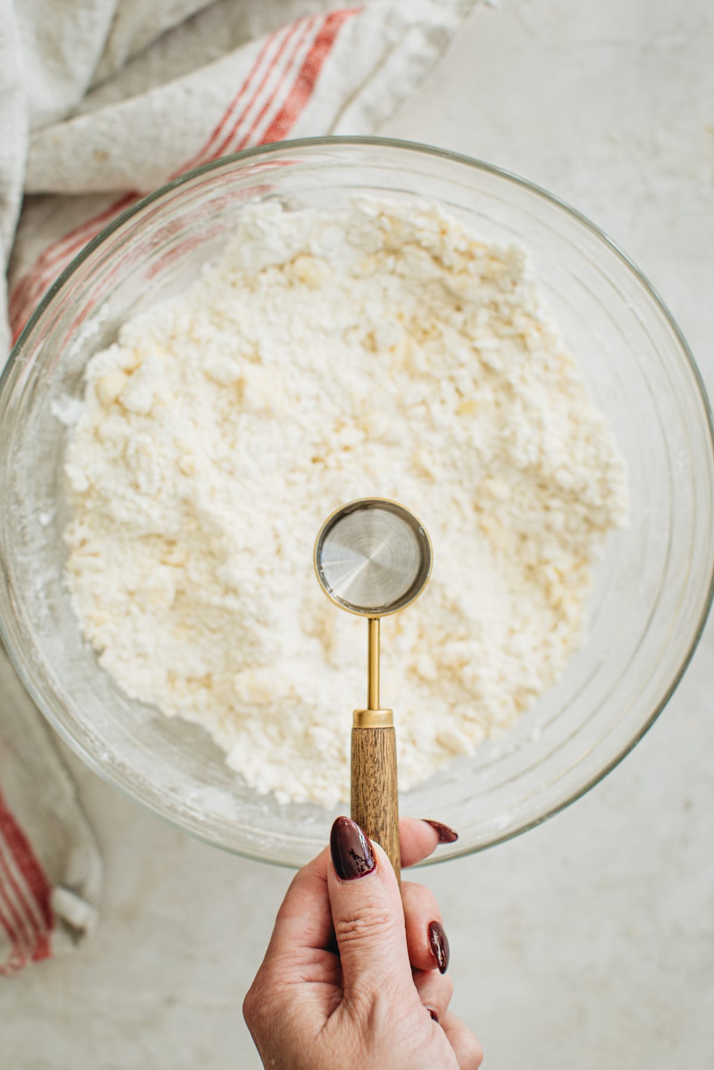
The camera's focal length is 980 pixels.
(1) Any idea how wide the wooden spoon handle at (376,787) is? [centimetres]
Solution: 1.4 centimetres.
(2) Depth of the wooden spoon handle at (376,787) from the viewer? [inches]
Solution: 12.8 inches.
